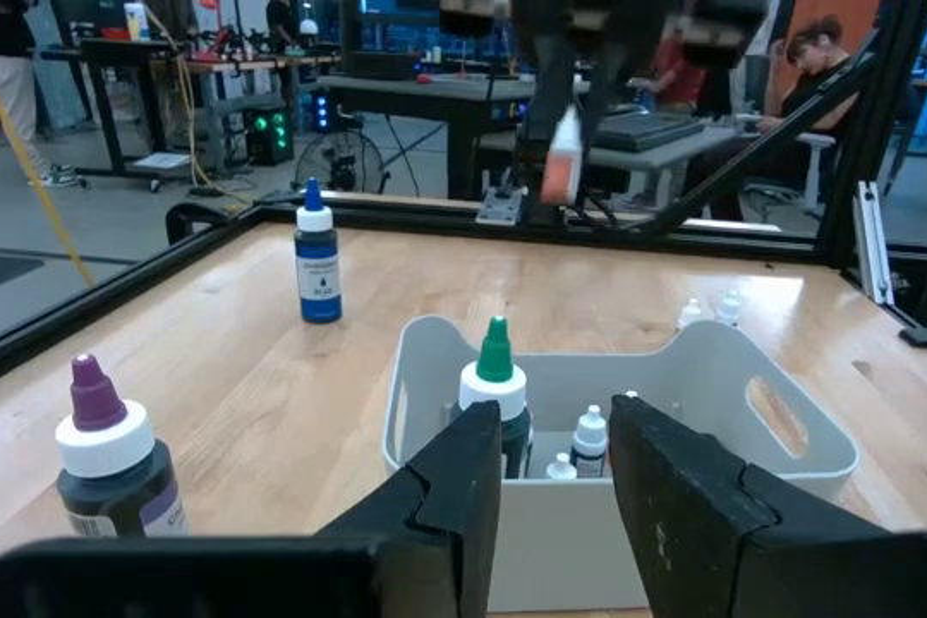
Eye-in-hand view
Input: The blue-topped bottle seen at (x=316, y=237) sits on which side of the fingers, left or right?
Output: Left.
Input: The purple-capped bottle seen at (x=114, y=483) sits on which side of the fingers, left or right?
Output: Left.
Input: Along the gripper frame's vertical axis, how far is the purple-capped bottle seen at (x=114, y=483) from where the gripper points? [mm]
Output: Down: 61 mm.
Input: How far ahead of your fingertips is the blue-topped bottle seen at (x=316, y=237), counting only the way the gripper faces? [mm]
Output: 329 mm.
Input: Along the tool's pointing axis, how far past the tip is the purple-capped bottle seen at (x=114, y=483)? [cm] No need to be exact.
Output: 6 cm.
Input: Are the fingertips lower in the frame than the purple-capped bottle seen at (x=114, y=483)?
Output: No.
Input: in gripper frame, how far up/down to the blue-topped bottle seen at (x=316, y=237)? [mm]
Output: Down: 36 mm.
